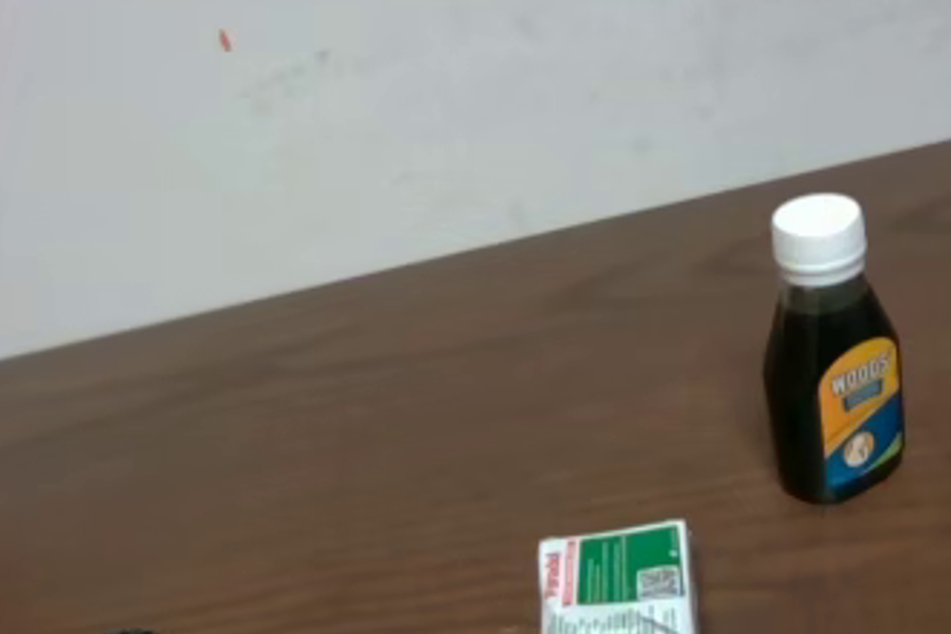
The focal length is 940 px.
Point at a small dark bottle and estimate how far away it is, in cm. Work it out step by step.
Pixel: (831, 358)
Opposite edges: (767, 355), (896, 342)
Apparent size = √((896 - 767)² + (355 - 342)²) = 130 px
True size ≈ 4.5 cm
Distance = focal length · true size / apparent size = 940 · 4.5 / 130 = 32.5 cm
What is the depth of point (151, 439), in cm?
51.3
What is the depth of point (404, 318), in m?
0.566
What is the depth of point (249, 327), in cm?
60.5
